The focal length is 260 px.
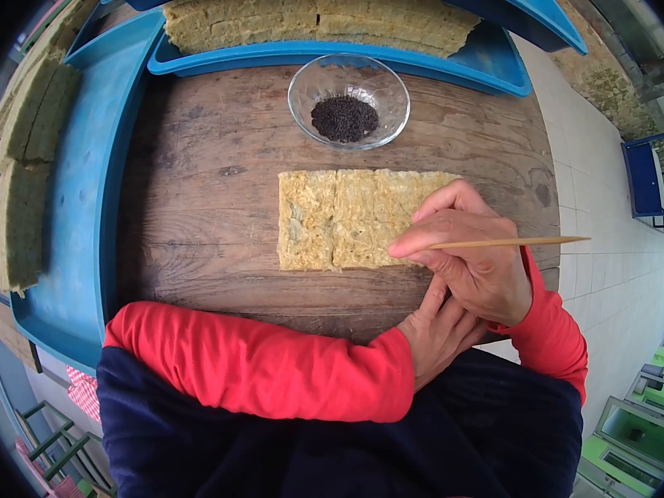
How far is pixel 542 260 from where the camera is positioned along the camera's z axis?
0.225m

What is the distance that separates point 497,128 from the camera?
0.727ft

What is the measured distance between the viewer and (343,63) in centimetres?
17.2

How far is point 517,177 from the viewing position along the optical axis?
0.223 metres

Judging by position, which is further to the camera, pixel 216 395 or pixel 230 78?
pixel 230 78

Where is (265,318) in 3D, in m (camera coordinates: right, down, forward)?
(-0.056, 0.057, 0.200)

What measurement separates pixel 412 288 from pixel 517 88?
243 millimetres

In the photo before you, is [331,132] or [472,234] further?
[331,132]

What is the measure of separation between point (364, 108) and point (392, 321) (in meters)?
0.189

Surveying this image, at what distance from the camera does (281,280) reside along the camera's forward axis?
0.202 metres

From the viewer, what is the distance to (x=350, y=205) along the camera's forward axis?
187mm

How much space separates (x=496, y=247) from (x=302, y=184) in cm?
13.9

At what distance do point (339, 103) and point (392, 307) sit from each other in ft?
0.608

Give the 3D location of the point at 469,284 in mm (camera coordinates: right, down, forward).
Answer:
(90, 23, 149)

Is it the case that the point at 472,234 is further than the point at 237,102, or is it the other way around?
the point at 237,102

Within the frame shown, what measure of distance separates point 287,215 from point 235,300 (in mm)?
83

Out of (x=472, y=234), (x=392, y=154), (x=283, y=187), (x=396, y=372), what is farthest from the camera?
(x=392, y=154)

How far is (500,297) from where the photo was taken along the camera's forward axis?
0.440ft

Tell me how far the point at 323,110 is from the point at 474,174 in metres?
0.159

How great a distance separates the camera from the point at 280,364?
0.149m

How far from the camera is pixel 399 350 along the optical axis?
16.2cm

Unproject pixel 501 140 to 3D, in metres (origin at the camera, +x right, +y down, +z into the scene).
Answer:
(0.188, -0.124, 0.221)

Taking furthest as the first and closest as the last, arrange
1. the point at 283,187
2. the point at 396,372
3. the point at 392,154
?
the point at 392,154 > the point at 283,187 > the point at 396,372
